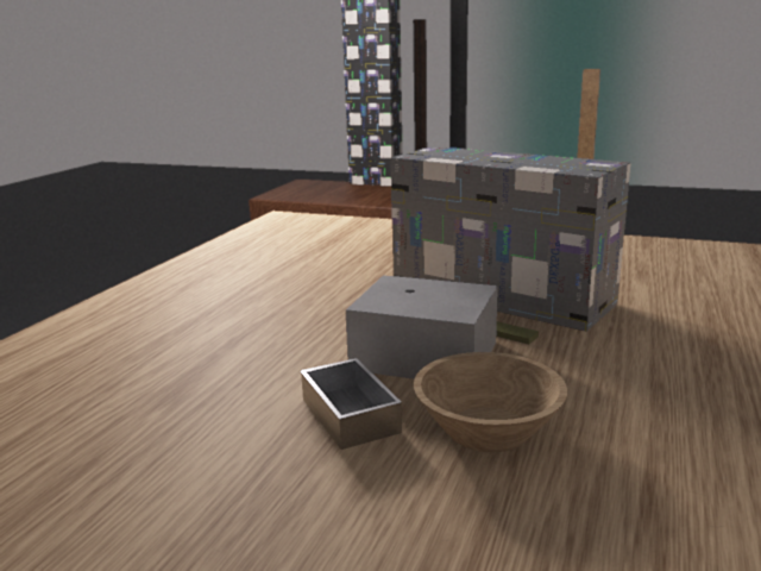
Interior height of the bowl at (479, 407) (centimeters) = 3.1
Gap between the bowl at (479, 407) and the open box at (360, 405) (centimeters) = 1.2
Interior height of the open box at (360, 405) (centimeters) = 2.1
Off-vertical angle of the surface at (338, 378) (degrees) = 0
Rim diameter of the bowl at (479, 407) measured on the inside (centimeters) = 8.9
